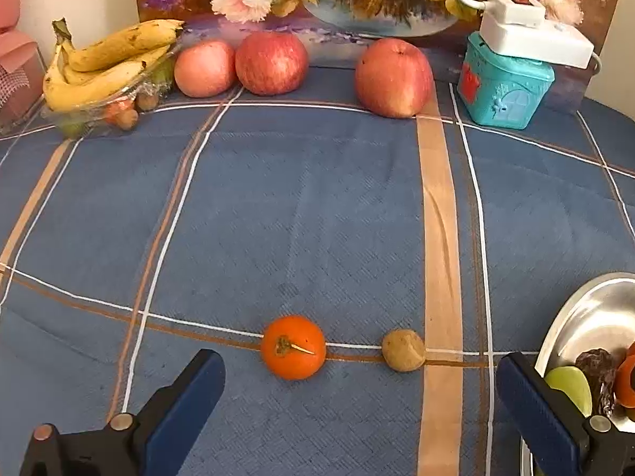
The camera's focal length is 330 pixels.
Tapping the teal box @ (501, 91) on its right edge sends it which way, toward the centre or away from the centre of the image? Toward the centre
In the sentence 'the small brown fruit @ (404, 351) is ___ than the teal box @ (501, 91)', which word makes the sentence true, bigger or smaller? Smaller
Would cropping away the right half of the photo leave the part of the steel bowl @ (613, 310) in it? No
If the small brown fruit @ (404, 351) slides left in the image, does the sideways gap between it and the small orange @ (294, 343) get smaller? Yes
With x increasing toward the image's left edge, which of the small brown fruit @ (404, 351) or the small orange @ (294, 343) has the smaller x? The small brown fruit
